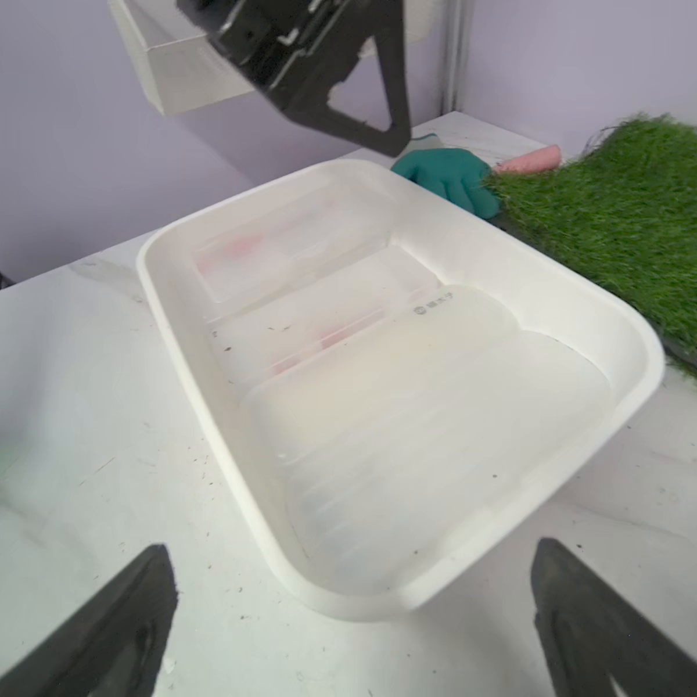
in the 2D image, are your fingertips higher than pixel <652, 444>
No.
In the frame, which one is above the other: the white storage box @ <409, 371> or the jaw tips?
In the frame, the white storage box @ <409, 371> is above the jaw tips.
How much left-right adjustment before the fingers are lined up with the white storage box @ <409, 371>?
4.4 centimetres right to line up with the white storage box @ <409, 371>.
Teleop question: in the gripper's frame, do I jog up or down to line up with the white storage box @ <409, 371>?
In the gripper's own frame, pointing straight at the white storage box @ <409, 371> requires the gripper to move down.
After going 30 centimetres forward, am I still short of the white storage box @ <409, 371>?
No.
